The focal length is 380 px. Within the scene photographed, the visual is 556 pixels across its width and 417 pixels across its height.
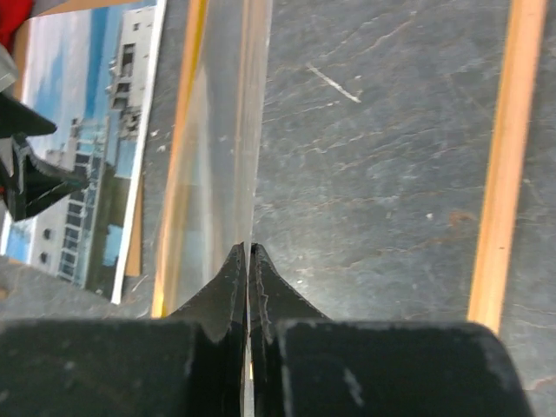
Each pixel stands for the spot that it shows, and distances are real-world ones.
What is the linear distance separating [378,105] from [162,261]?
0.972 feet

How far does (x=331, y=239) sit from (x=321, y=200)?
3.9 cm

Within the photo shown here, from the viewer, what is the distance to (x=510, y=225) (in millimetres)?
293

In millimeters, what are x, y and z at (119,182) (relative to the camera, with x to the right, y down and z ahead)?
(-210, -34, 483)

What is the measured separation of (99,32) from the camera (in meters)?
0.511

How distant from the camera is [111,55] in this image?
1.636 ft

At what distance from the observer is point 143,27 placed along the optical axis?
0.475 m

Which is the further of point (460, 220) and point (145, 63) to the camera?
point (145, 63)

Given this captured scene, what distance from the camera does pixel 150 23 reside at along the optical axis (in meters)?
0.470

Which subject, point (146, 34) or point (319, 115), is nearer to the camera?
point (319, 115)

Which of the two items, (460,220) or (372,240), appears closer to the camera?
(460,220)

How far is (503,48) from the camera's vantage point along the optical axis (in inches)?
12.10

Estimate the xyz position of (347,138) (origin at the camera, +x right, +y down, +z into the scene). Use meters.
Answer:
(0.064, -0.066, 0.358)

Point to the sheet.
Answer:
(221, 156)

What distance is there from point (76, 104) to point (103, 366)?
1.955 ft

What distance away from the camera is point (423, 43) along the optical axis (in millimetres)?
333

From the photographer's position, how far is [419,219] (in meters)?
0.329
